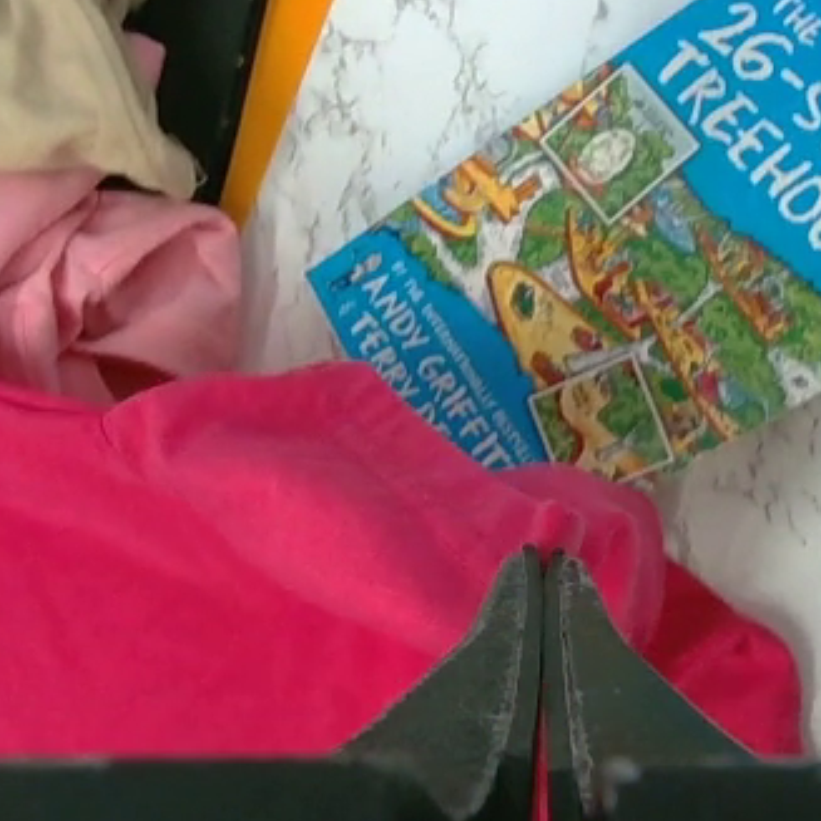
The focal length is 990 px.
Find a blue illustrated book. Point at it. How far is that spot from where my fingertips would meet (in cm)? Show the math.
Where the fingertips would meet: pixel (545, 581), depth ~ 14.9 cm
Blue illustrated book: pixel (731, 217), depth ~ 31.0 cm
Ahead = object depth - fingertip depth = 31.0 - 14.9 = 16.1 cm
Right of the fingertips ~ 5.7 cm
Down from the fingertips ~ -9.3 cm
Total distance = sqrt(ahead**2 + right**2 + down**2) = sqrt(16.1**2 + 5.7**2 + (-9.3)**2) = 19.4 cm
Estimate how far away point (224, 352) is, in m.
0.36
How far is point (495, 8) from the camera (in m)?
0.36
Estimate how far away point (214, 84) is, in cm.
37.2
